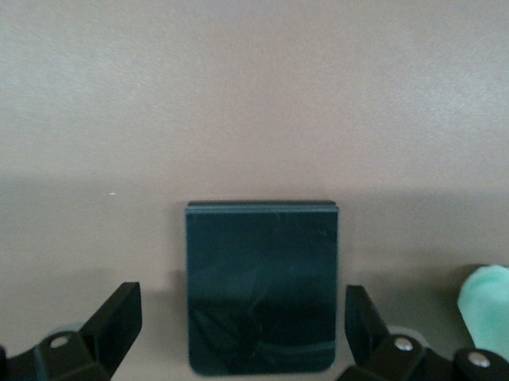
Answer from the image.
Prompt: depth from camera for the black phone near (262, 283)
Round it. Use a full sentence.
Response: The depth of the black phone near (262, 283) is 17 cm.

